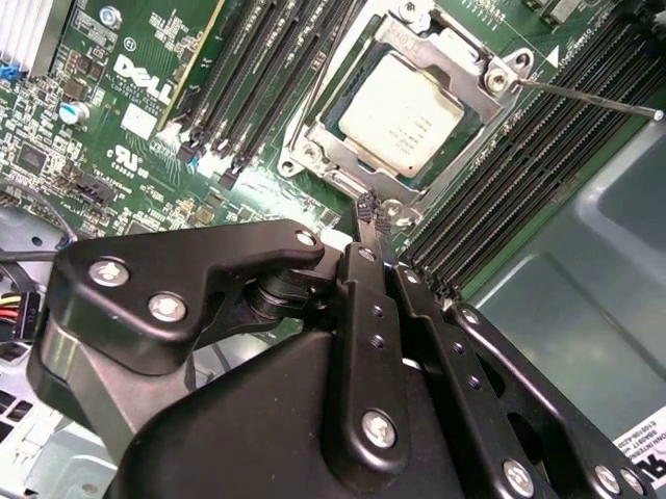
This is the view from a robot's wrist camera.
(1) Give me the depth of pixel (256,402).
Solution: 6.6 cm
(2) Give me the depth of pixel (645,314).
Solution: 13.7 cm
(3) Give me the depth of pixel (147,53).
Solution: 17.2 cm
(4) Give me the depth of pixel (292,355).
Solution: 8.0 cm
(5) Give me the depth of pixel (415,462).
Solution: 7.0 cm
